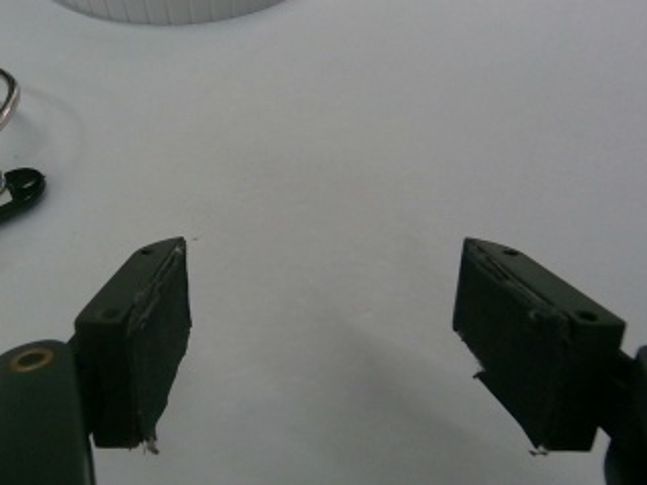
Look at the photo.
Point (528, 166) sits 7.1 inches from the camera.
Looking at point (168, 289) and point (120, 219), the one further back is point (120, 219).
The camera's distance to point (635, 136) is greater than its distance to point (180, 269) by 4.4 inches.
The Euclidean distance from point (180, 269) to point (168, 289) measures 0.3 inches.
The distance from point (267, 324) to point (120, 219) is 2.5 inches.
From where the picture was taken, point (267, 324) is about 5.3 inches away.
